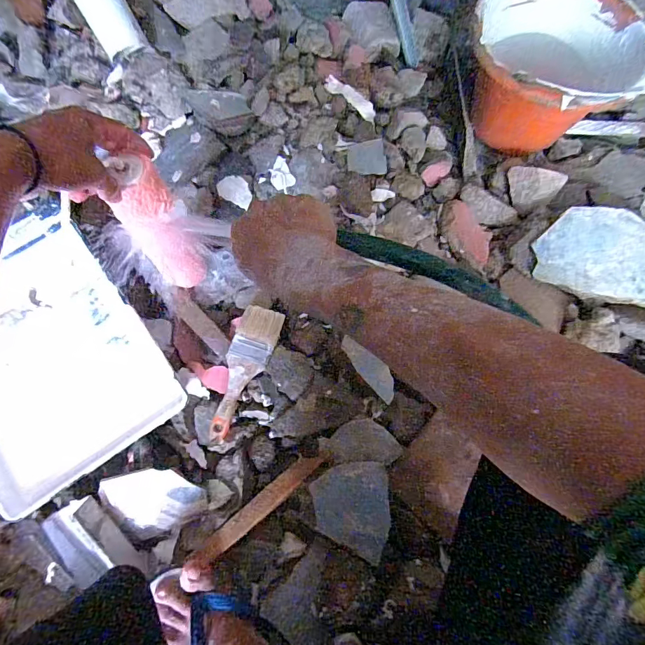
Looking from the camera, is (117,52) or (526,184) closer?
(526,184)

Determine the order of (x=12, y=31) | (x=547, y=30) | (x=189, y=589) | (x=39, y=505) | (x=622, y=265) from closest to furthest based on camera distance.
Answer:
1. (x=189, y=589)
2. (x=39, y=505)
3. (x=622, y=265)
4. (x=547, y=30)
5. (x=12, y=31)

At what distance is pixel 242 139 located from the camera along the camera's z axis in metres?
0.683

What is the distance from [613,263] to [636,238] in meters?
0.049

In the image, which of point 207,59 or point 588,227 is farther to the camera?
point 207,59

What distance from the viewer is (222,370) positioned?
0.597m

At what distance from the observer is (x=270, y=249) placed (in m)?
0.294

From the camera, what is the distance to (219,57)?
72.7cm

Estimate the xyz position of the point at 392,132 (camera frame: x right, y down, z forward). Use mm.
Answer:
(121, -325, 682)

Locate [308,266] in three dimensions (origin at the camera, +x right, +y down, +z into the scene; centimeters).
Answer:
(-1.0, -3.8, 27.3)

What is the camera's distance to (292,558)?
516 millimetres

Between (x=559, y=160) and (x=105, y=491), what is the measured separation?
0.882 metres

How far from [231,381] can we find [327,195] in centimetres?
34.2

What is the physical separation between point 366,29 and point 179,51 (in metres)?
0.345

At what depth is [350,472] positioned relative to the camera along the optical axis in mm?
535

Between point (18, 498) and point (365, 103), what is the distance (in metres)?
0.806

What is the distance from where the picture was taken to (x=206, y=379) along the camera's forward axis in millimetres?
593

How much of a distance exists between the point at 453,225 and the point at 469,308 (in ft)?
1.549

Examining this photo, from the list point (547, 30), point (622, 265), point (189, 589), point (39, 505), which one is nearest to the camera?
point (189, 589)

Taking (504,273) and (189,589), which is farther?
(504,273)

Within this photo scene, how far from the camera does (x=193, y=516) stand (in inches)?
21.23

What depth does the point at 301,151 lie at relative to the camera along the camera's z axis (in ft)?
2.249

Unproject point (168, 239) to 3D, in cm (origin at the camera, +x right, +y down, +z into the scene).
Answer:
(-18.7, -10.1, 48.3)
